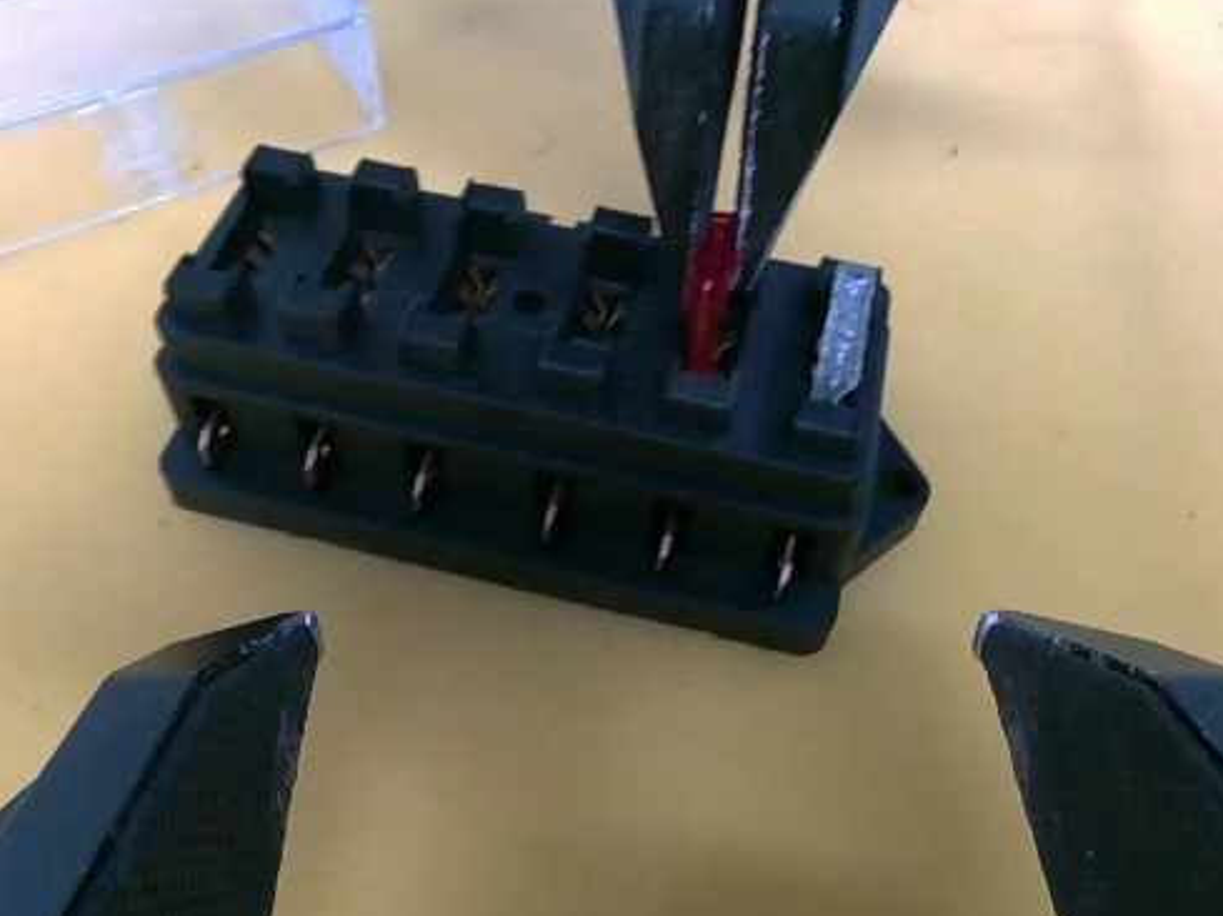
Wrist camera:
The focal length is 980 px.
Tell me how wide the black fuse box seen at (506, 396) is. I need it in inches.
about 1.9 inches
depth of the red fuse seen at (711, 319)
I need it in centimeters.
about 11.8 centimeters
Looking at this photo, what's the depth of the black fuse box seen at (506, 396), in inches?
about 4.6 inches
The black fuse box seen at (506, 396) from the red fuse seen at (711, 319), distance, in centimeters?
about 2.6 centimeters
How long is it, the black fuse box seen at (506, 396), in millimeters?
about 101 millimeters
